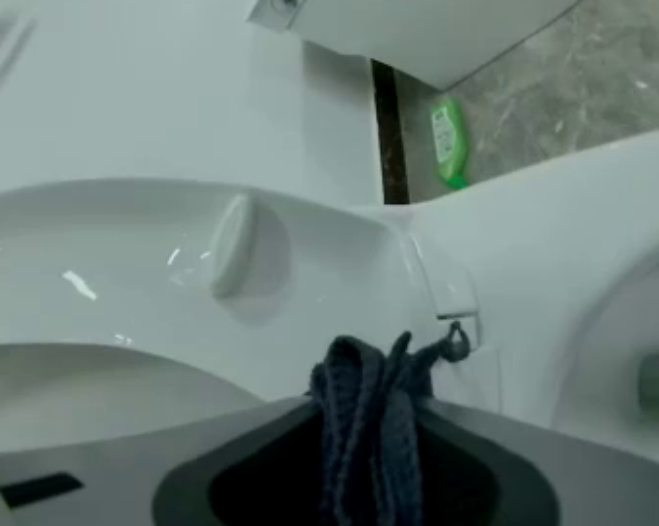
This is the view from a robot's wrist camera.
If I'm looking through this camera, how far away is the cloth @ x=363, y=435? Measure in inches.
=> Around 3.6 in
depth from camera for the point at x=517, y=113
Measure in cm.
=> Around 49.3 cm
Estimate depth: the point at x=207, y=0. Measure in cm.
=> Around 54.6 cm
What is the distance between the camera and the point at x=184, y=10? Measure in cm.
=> Around 51.4 cm
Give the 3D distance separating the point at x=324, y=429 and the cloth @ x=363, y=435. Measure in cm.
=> Around 1.4 cm
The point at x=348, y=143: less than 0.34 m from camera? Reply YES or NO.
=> NO
